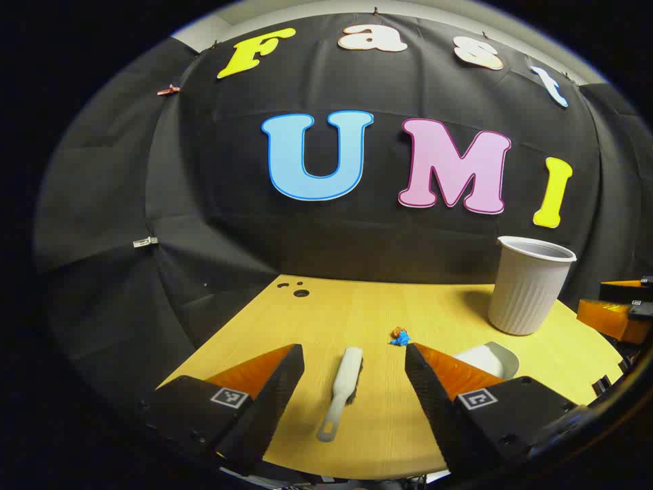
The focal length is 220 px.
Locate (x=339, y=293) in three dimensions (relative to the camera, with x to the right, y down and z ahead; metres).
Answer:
(0.037, 0.170, 0.651)

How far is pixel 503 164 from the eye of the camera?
441 millimetres

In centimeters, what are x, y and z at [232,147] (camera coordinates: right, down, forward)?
(-30.4, -34.3, 57.4)

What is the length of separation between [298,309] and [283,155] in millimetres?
489

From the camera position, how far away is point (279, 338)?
0.454 metres

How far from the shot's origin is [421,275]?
2.138 ft

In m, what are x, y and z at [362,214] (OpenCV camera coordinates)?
(0.101, -0.099, 0.608)

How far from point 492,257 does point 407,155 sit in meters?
0.472

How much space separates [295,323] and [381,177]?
0.493m

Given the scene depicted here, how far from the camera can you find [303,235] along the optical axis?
0.667 meters

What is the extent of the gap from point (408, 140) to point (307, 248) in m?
0.468

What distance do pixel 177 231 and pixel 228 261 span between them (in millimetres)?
226

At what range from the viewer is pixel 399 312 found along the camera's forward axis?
52.7 centimetres

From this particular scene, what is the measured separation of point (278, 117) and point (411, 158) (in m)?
0.396

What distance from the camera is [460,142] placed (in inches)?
17.86

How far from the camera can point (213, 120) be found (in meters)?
0.540

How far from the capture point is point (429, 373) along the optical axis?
0.287 ft

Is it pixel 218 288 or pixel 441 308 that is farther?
pixel 218 288

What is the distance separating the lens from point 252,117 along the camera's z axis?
525mm

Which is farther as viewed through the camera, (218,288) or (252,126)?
(218,288)
